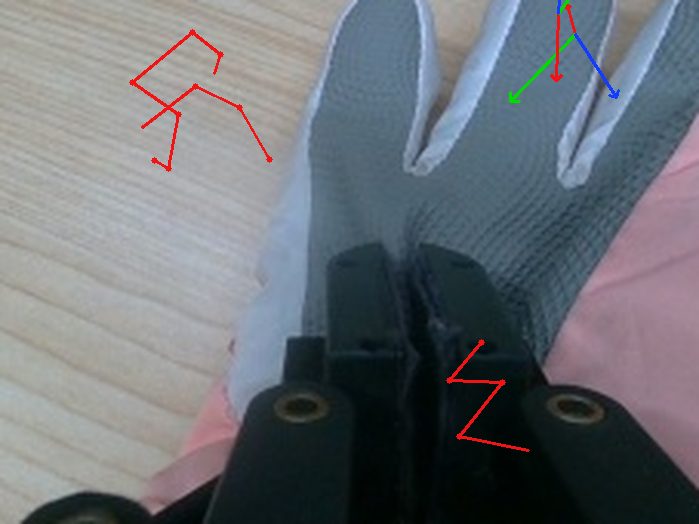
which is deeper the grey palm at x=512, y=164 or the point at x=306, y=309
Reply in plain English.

Of the grey palm at x=512, y=164 and the point at x=306, y=309, the more remote from the camera is the grey palm at x=512, y=164.

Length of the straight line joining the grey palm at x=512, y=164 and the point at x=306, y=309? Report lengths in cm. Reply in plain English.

The actual distance between the grey palm at x=512, y=164 and the point at x=306, y=309 is close to 5.2cm.

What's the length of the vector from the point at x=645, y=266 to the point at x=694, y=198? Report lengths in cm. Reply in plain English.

The segment joining the point at x=645, y=266 and the point at x=694, y=198 has a length of 1.3cm.

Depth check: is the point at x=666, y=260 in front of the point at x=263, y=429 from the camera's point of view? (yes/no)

No

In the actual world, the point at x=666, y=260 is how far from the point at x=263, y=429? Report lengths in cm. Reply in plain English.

The point at x=666, y=260 and the point at x=263, y=429 are 7.1cm apart.

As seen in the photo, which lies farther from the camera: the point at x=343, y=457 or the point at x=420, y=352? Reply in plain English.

In terms of distance to the camera, between the point at x=343, y=457 and the point at x=420, y=352 the larger belongs to the point at x=420, y=352.

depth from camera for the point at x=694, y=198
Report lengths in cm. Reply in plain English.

The distance between the lens and the point at x=694, y=198 is 10.8cm.

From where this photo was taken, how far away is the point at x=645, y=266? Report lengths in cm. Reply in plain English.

The image puts the point at x=645, y=266 at a depth of 10.7cm.

